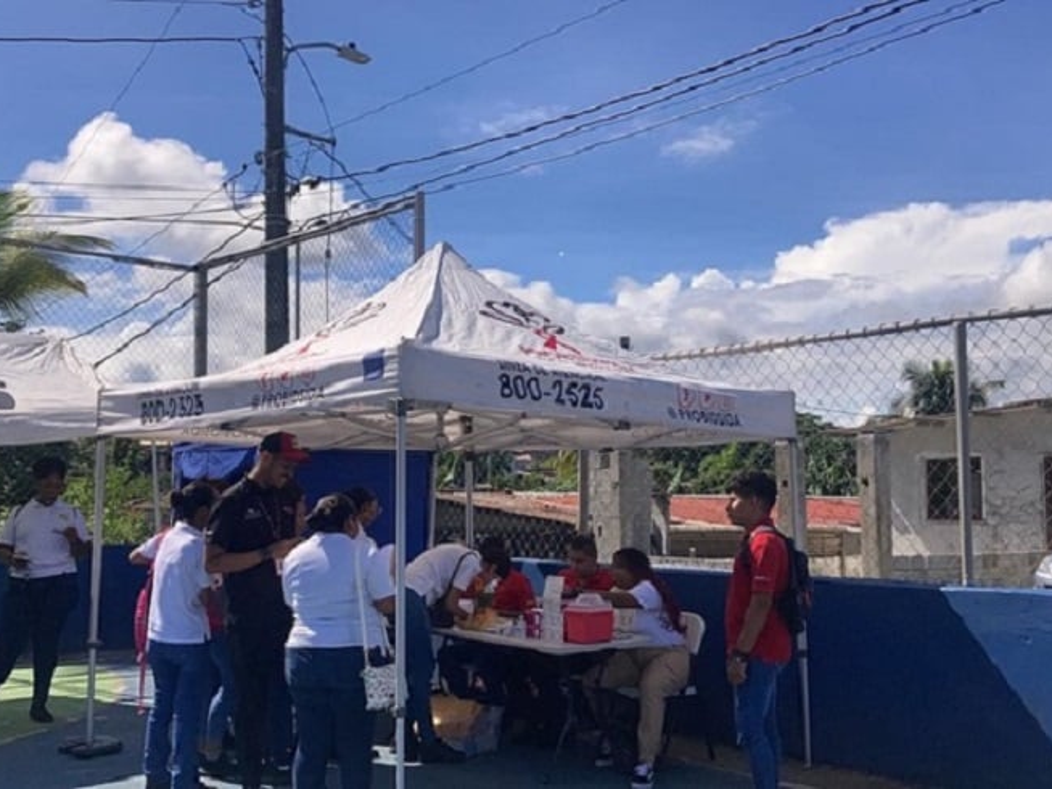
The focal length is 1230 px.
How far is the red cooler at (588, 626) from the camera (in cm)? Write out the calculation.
Endpoints: (563, 625), (614, 625)
True size ≈ 29.4 cm
Size in pixels = 614 − 563 = 51 px
Depth = focal length × true size / size in pixels = 1230 × 29.4 / 51 = 709.1 cm
